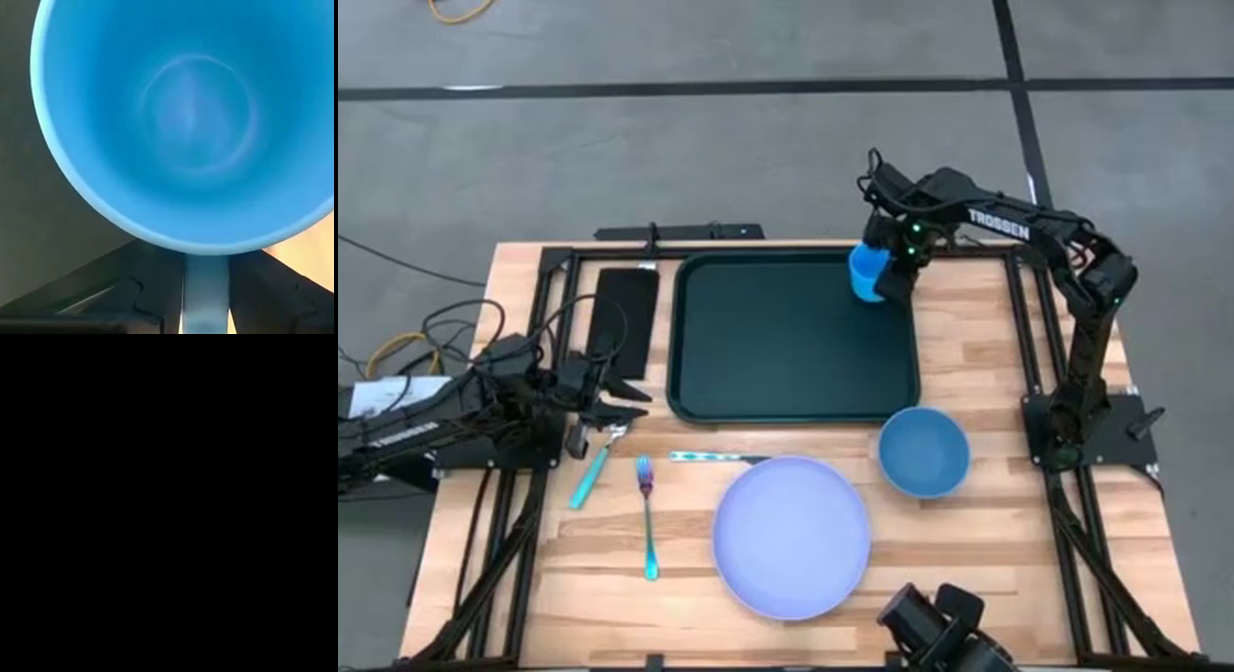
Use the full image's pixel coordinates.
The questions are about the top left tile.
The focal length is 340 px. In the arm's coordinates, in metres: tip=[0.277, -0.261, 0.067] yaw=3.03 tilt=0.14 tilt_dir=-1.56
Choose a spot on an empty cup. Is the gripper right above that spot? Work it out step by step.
Empty cup: pixel (211, 114)
Where the gripper would land: (203, 245)
Gap right in the image ~ 0.005 m
Gap up in the image ~ 0.041 m
Image right, in the arm's axes = (cos(yaw), sin(yaw)) = (cos(3.03), sin(3.03)) = (-0.994, 0.111)
Image up, in the arm's axes = (-sin(yaw), cos(yaw)) = (-0.111, -0.994)
Move = gap right * image right + gap up * image up = 0.005 * (-0.994, 0.111) + 0.041 * (-0.111, -0.994) = (-0.010, -0.040) m
Target = tip + move = (0.277, -0.261) + (-0.010, -0.040) = (0.267, -0.301) m
Length of the move = sqrt((-0.010)**2 + (-0.040)**2) = 0.041 m
Lined up (within 0.02 m)? 0.041 >= 0.02, so no
